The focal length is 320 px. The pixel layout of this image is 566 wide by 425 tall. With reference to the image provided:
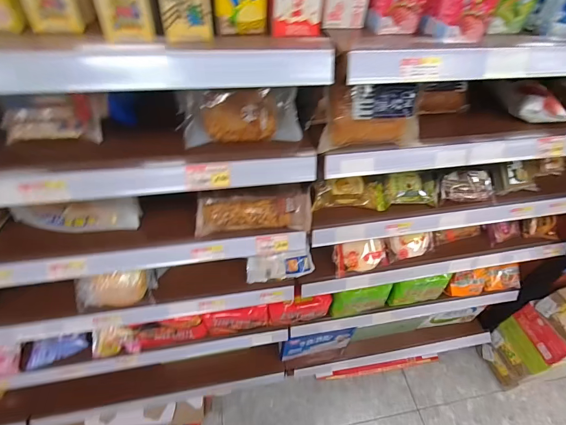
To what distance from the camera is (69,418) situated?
1112mm

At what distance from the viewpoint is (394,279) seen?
0.925m

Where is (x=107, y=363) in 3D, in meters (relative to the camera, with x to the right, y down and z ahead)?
(-0.501, 0.431, 0.915)

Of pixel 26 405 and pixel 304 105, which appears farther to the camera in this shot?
pixel 26 405

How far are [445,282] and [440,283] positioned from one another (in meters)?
0.021

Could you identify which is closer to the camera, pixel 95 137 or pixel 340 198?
pixel 95 137

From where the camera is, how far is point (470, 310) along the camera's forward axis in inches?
49.70

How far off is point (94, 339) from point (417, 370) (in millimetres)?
1225

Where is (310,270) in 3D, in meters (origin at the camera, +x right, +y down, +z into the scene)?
(0.071, 0.154, 0.841)

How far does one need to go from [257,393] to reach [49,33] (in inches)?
49.75

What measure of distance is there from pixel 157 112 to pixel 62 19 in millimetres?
248

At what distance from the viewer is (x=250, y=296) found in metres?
0.820

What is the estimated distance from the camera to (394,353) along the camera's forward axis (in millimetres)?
1368

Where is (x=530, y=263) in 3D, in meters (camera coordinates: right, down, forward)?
(0.865, 0.178, 1.116)

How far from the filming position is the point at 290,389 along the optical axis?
49.68 inches

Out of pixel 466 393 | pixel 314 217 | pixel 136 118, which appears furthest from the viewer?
pixel 466 393

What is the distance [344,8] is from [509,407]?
1542 mm

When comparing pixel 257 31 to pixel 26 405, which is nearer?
pixel 257 31

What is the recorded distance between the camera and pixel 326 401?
125.0cm

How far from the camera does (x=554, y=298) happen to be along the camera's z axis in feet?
3.432

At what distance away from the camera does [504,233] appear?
96.2 cm

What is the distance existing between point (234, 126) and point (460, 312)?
119.5cm

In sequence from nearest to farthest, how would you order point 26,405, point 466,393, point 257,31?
point 257,31 → point 26,405 → point 466,393
